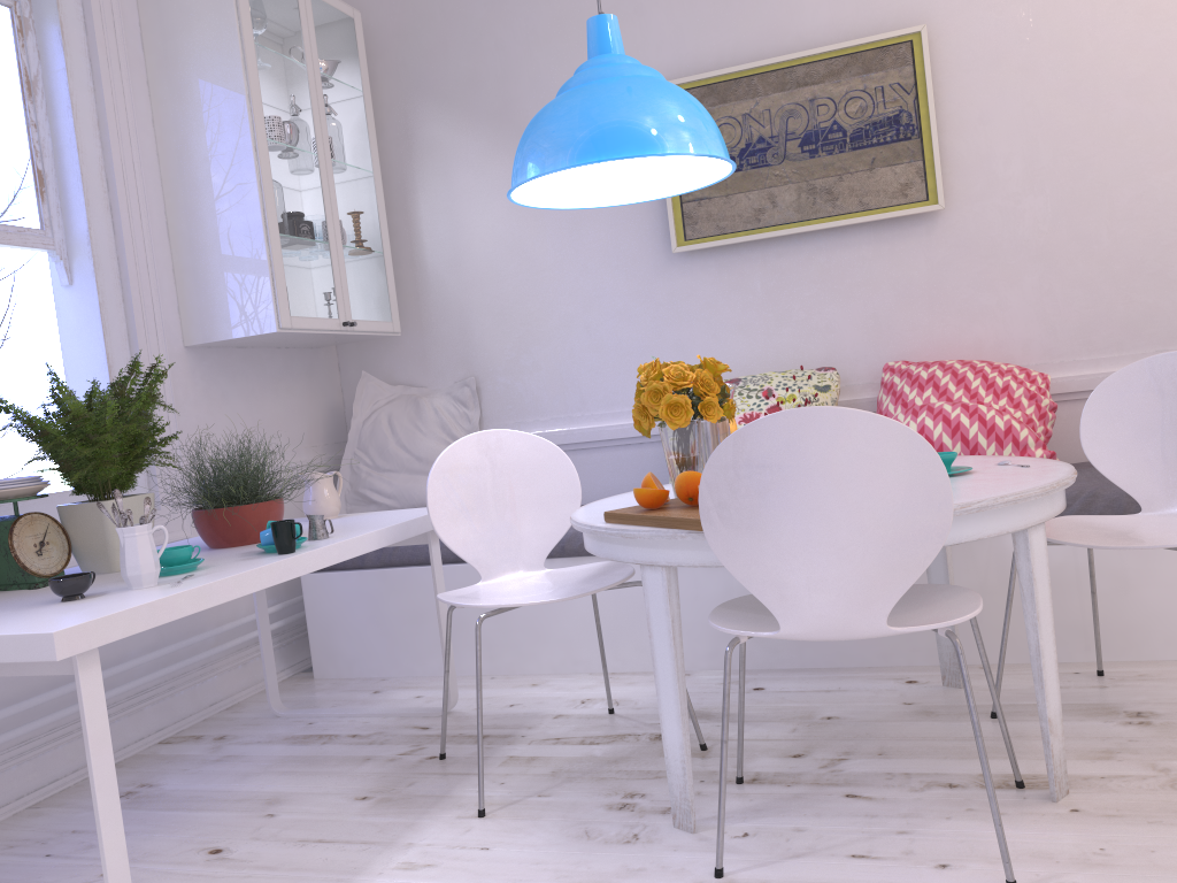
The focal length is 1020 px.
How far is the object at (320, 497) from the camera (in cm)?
318.5
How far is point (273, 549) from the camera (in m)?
2.47
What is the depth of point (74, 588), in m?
2.03
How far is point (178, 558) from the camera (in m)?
2.26
